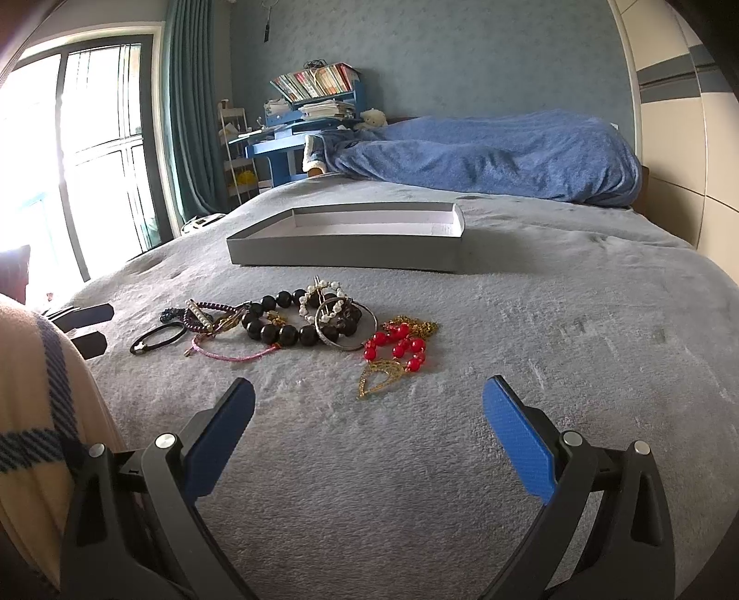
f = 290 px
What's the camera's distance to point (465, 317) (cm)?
Estimated at 21.0 cm.
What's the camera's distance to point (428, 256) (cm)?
Estimated at 28.0 cm.
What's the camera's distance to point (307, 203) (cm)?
Estimated at 72.4 cm.
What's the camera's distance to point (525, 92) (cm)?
Estimated at 118.7 cm.
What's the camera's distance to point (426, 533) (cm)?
Estimated at 7.9 cm.
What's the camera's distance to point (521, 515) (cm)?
Estimated at 7.5 cm.
